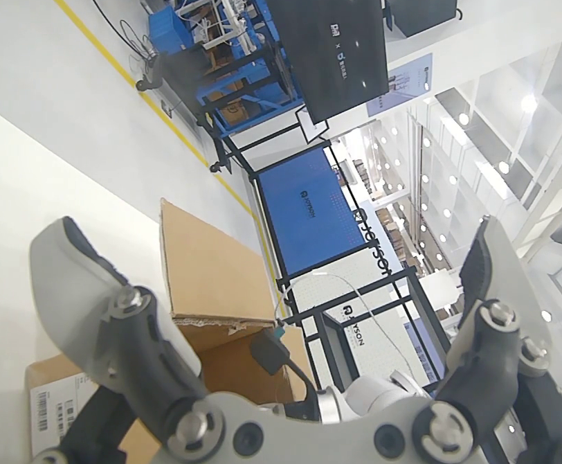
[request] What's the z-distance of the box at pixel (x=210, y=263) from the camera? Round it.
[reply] ~0.4 meters
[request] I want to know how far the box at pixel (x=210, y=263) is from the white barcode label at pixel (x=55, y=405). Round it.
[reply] ~0.2 meters
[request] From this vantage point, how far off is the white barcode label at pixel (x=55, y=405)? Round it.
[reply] ~0.3 meters
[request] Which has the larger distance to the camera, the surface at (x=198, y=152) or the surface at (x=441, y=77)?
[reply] the surface at (x=441, y=77)
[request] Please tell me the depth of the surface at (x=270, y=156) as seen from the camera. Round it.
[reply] ~4.1 meters
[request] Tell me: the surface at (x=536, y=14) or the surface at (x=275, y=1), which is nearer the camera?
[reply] the surface at (x=275, y=1)
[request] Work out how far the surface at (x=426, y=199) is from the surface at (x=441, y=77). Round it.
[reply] ~4.9 meters
